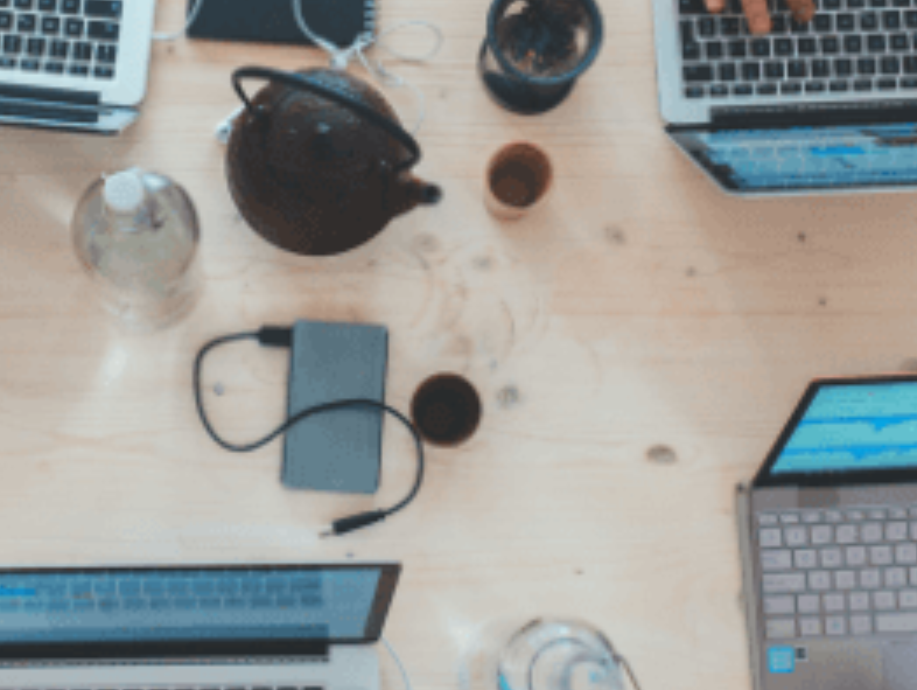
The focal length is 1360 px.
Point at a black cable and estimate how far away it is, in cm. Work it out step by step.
Pixel: (302, 415)
Endpoints: (197, 355), (418, 495)
Apparent size = √((418 − 197)² + (495 − 355)²) = 262 px
Physical size ≈ 20.6 cm
Depth = focal length × physical size ÷ apparent size = 1360 × 20.6 ÷ 262 = 106.9 cm
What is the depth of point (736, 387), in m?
1.08
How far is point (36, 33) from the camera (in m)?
1.06
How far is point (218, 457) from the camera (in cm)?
107.1
